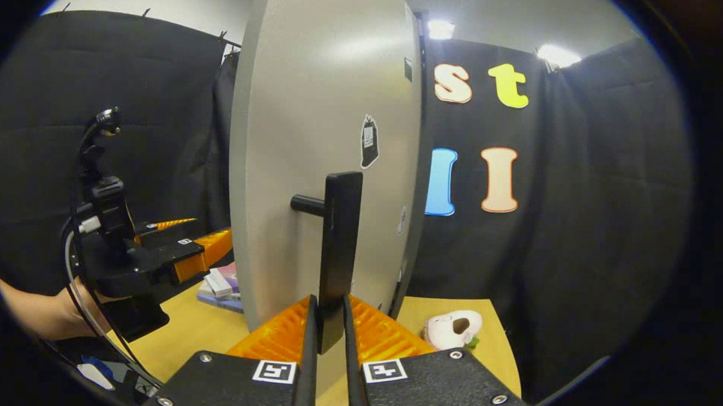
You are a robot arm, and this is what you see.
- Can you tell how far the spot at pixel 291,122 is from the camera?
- 118 mm
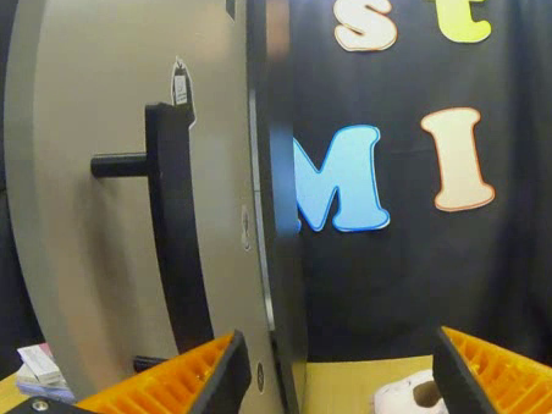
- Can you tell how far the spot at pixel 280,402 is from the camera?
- 458 mm
